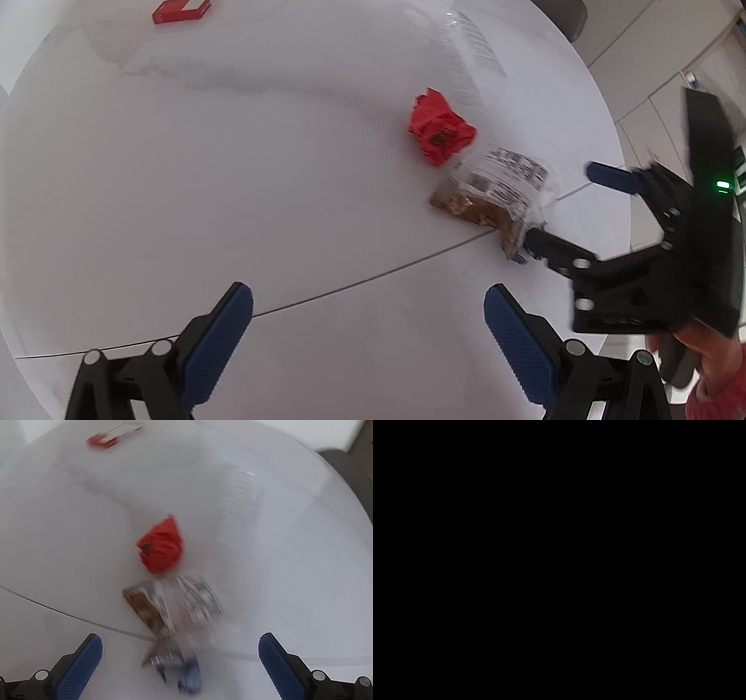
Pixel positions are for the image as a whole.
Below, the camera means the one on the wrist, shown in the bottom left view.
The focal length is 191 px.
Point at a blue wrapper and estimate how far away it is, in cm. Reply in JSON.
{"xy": [185, 672], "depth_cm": 17.2}
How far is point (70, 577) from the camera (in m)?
0.222
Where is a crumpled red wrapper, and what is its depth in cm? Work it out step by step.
Position in the image: (161, 546)
Edge pixels: (141, 562), (180, 534)
Size in the image = √((180 - 141)² + (562 - 534)²) = 48 px
Real size ≈ 5.4 cm
Depth = focal length · real size / size in the image = 191 · 5.4 / 48 = 21.5 cm
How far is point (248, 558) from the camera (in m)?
0.249
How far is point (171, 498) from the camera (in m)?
0.286
